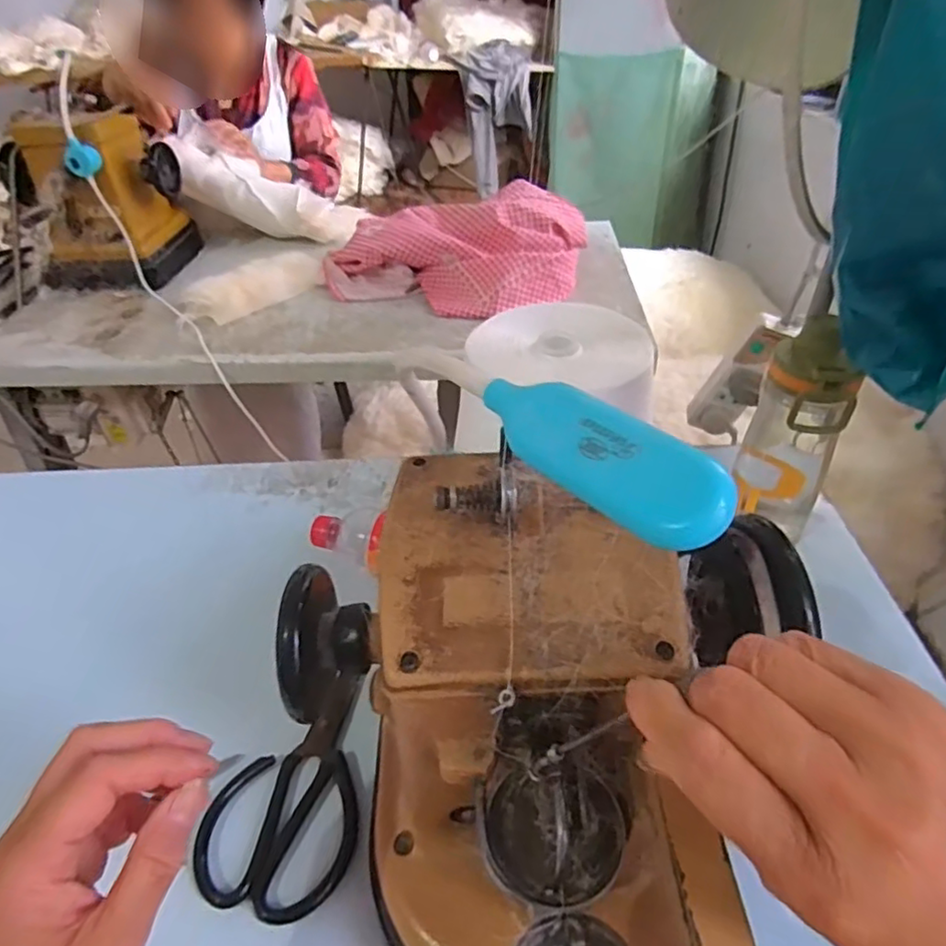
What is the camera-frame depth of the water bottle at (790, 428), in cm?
51.9
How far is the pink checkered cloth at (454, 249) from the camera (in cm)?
100.9
